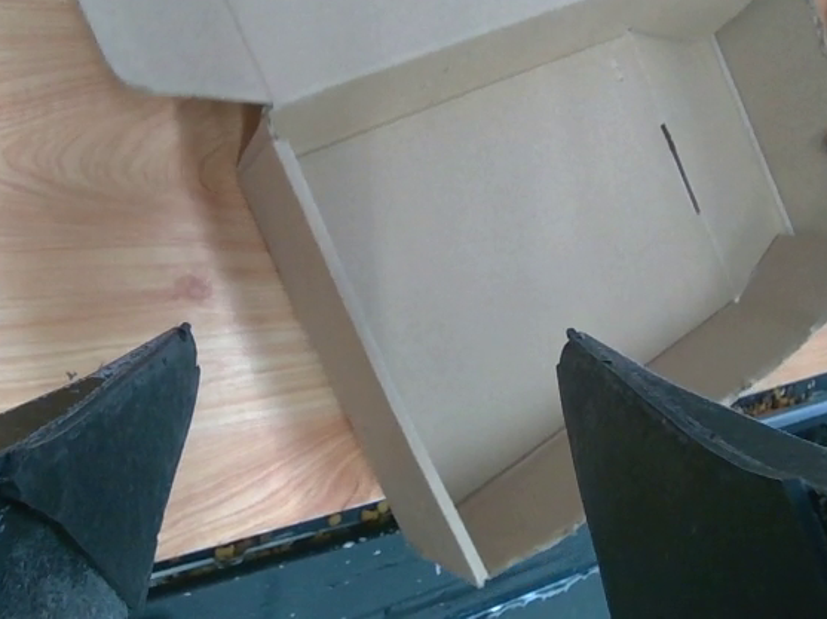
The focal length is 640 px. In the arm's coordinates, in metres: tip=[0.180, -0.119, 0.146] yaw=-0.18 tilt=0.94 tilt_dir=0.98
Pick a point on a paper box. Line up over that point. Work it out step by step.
Paper box: pixel (559, 95)
Spot straight below the gripper: (216, 290)
Error right in the image ≈ 0.190 m
Error up in the image ≈ 0.104 m
Image right, in the arm's axes = (cos(yaw), sin(yaw)) = (cos(-0.18), sin(-0.18)) = (0.984, -0.179)
Image up, in the arm's axes = (-sin(yaw), cos(yaw)) = (0.179, 0.984)
Move = error right × image right + error up × image up = 0.190 × (0.984, -0.179) + 0.104 × (0.179, 0.984) = (0.206, 0.068) m
New position = tip + move = (0.180, -0.119) + (0.206, 0.068) = (0.386, -0.051) m
Distance to move = √(0.206² + 0.068²) = 0.217 m
Lined up before the move (within 0.02 m)? 0.217 ≥ 0.02, so no
